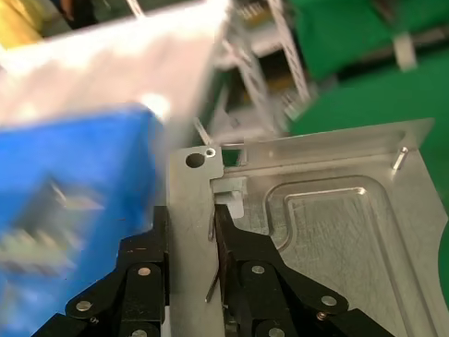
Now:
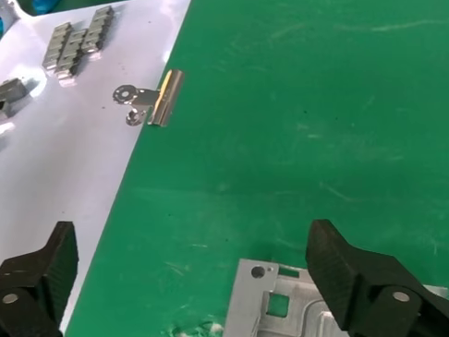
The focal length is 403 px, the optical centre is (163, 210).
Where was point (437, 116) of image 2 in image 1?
out of view
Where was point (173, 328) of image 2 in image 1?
out of view
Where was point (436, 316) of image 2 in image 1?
on the gripper
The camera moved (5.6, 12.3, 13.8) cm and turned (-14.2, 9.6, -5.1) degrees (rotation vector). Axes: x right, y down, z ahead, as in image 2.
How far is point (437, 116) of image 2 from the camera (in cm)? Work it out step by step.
Same point in image 1: out of view, so can't triangulate
Estimated depth ≈ 28.8 cm
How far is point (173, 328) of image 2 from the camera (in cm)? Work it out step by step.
Same point in image 1: out of view, so can't triangulate
Estimated depth ≈ 25.9 cm
